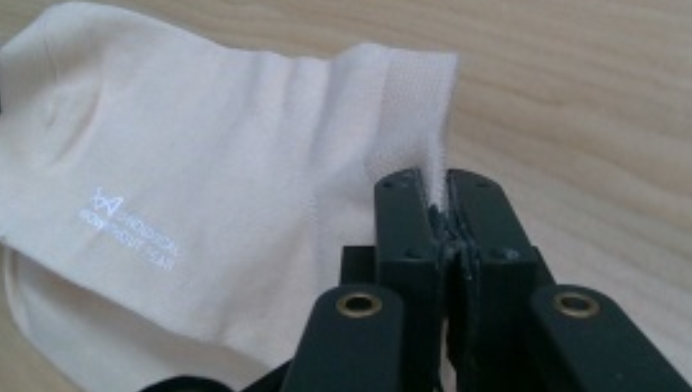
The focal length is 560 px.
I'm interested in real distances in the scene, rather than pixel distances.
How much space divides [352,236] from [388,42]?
0.131 m

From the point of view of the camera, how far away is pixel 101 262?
0.150 m

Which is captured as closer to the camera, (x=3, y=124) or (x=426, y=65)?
(x=426, y=65)

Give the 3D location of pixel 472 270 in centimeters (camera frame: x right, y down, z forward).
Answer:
(1.8, 1.0, 7.7)

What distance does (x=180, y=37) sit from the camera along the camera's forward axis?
0.596ft

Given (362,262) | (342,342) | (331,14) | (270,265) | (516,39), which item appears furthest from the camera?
(331,14)

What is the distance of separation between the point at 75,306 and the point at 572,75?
193 millimetres

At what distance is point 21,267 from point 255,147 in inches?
4.91

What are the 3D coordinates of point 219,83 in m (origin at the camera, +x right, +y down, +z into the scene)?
(-0.037, -0.034, 0.168)

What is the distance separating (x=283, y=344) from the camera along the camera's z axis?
4.80 inches

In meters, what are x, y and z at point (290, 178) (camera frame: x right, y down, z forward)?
(-0.013, -0.004, 0.133)

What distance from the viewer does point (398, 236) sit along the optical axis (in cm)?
8.3

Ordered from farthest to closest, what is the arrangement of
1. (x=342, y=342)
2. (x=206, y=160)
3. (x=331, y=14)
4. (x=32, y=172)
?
(x=331, y=14)
(x=32, y=172)
(x=206, y=160)
(x=342, y=342)

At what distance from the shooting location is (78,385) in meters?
0.190

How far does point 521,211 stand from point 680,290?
0.050m

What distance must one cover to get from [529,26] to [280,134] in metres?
0.122

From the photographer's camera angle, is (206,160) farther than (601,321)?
Yes

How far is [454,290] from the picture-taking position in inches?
3.32

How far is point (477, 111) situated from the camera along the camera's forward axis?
0.654 feet

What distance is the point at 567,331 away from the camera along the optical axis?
64 millimetres

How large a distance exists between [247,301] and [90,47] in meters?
0.111

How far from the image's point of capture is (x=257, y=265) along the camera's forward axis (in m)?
0.126

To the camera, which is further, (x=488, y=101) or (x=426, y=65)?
(x=488, y=101)
